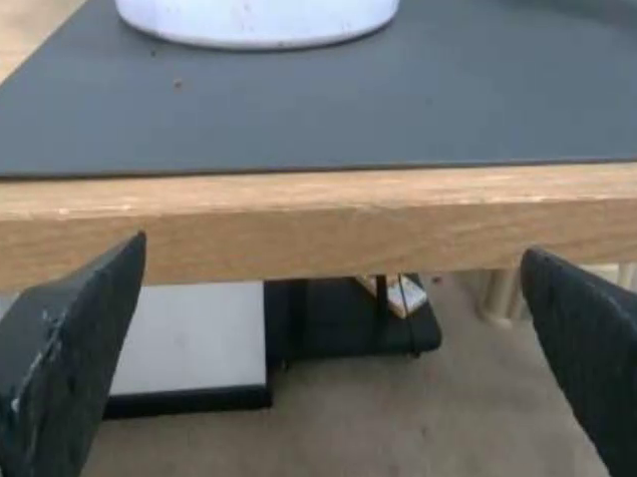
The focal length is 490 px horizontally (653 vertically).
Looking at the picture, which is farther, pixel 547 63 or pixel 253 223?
pixel 547 63

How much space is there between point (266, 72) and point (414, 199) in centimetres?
12.3

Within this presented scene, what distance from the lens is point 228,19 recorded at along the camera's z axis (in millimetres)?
278

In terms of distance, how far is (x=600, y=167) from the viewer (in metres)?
0.20

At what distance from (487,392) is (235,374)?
2.010 ft

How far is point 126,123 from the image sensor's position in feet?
0.69

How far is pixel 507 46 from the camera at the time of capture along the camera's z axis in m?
0.31

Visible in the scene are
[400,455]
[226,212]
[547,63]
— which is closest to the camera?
[226,212]

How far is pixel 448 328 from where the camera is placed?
4.483ft

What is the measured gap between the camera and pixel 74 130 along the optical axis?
0.20m

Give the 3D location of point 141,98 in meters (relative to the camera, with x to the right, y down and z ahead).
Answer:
(-0.085, -0.050, 0.233)

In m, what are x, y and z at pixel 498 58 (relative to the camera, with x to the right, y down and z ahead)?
(0.105, -0.079, 0.296)

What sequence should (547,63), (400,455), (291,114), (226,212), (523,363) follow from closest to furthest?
(226,212) → (291,114) → (547,63) → (400,455) → (523,363)

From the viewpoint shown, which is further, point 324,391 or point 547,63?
point 324,391

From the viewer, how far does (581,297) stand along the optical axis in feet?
0.35

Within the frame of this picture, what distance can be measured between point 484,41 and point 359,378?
96.0 centimetres

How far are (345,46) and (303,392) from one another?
0.95m

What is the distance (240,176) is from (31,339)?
4.28 inches

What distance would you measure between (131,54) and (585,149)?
236 millimetres

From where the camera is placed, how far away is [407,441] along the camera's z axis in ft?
3.56

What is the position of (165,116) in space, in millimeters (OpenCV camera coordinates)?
(-69, -41, 218)

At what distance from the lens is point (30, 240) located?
0.16 metres

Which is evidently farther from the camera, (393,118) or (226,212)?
(393,118)
